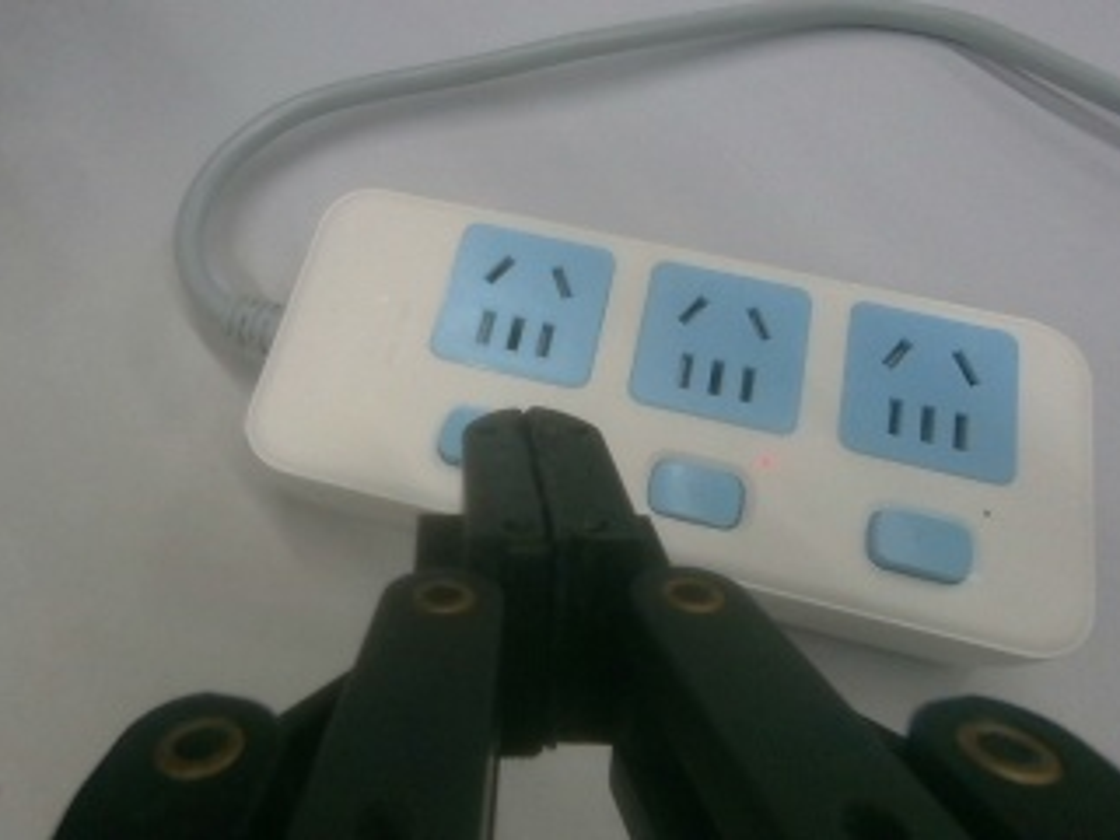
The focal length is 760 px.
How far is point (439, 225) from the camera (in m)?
0.171
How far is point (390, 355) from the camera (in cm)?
16.0
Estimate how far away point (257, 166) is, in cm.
21.4
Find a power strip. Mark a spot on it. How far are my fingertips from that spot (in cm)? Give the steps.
Where the fingertips would meet: at (517, 464), depth ≈ 11.2 cm
Power strip: at (848, 425), depth ≈ 15.1 cm
Forward = object depth - fingertip depth = 15.1 - 11.2 = 3.9 cm
Right of the fingertips ≈ 6.9 cm
Down from the fingertips ≈ -0.5 cm
Distance = √(forward² + right² + down²) = √(3.9² + 6.9² + (-0.5)²) = 7.9 cm
